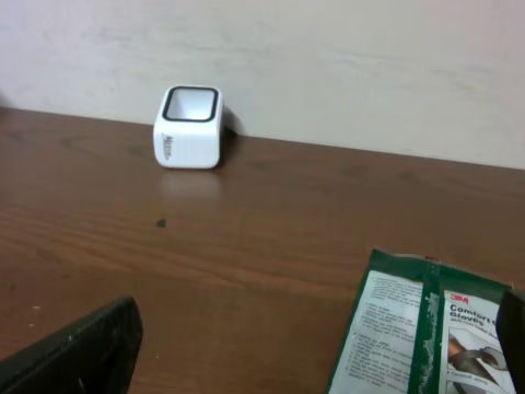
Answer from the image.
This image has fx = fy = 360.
Q: Are my finger tips less than 0.4 m off from the green packet seen at (421, 346)?
(A) No (B) Yes
A: (B)
